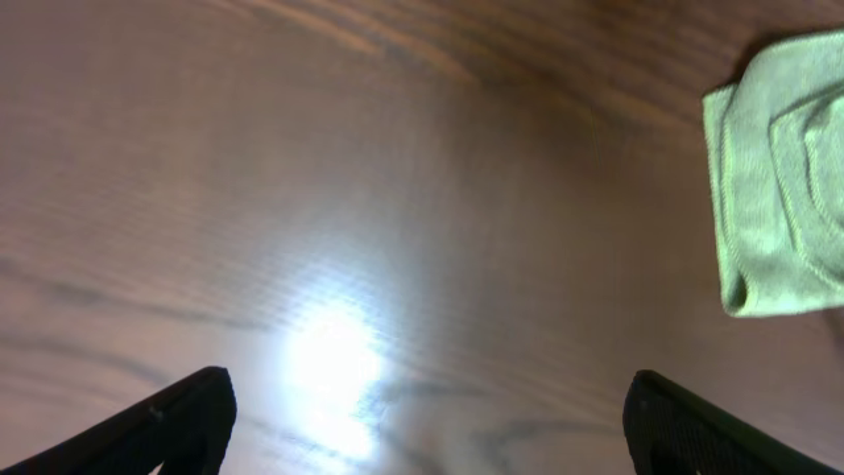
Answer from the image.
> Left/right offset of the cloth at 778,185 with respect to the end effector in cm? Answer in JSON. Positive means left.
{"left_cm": -20.5}
